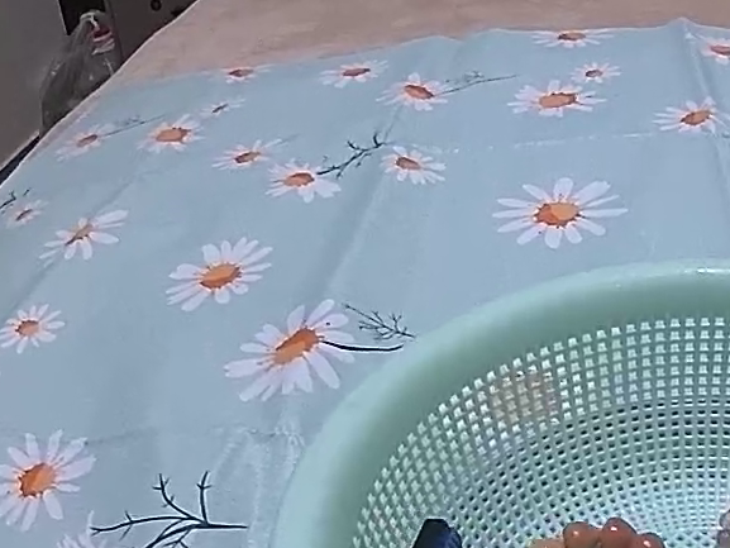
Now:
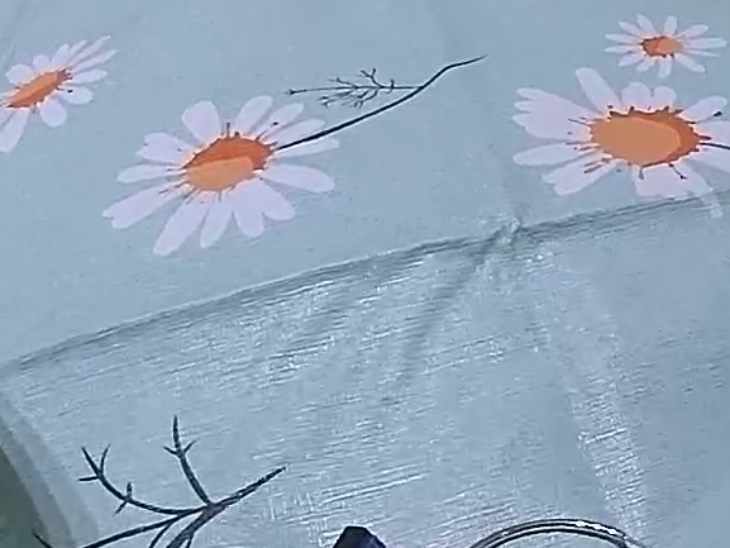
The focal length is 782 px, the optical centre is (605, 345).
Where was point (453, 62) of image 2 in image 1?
out of view
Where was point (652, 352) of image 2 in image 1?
out of view
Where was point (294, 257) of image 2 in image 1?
out of view
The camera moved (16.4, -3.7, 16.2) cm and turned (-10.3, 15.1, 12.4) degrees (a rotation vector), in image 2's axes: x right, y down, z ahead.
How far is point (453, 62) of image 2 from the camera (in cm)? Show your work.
Same point in image 1: out of view, so can't triangulate
Depth by eye ≈ 20.4 cm
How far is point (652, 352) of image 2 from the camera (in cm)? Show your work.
Same point in image 1: out of view, so can't triangulate
Depth by eye ≈ 14.4 cm
